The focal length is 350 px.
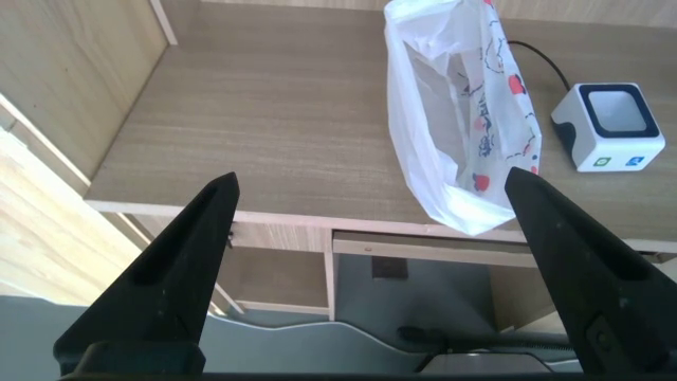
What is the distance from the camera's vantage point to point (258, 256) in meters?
1.02

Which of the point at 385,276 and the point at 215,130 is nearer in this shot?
the point at 215,130

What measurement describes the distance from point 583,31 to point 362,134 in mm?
520

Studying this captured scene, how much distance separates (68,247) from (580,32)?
3.365 feet

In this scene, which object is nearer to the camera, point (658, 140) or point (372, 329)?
point (658, 140)

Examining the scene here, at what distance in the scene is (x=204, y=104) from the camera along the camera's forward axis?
53.2 centimetres

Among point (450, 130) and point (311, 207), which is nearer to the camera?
point (311, 207)

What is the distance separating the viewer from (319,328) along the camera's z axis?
3.363 ft

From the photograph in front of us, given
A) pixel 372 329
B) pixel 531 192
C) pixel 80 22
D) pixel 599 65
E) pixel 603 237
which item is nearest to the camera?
pixel 603 237

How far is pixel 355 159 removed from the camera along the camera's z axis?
0.48 meters

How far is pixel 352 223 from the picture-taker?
433 millimetres

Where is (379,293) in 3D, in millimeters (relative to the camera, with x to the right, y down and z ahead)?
(131, 295, 1079)

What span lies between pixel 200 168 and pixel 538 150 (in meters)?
0.42

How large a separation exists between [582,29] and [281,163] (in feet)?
2.12

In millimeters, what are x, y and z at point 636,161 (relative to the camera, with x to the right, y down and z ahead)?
(401, -50, 464)

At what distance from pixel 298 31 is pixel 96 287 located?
0.76 meters

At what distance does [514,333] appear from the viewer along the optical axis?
38.98 inches

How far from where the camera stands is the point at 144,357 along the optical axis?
0.219ft

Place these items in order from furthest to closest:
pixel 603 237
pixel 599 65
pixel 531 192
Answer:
1. pixel 599 65
2. pixel 531 192
3. pixel 603 237

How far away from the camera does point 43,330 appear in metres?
1.09

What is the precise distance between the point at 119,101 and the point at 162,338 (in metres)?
0.53

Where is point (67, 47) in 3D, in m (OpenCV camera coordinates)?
(-0.315, -0.177, 0.405)

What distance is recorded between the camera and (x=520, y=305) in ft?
2.98
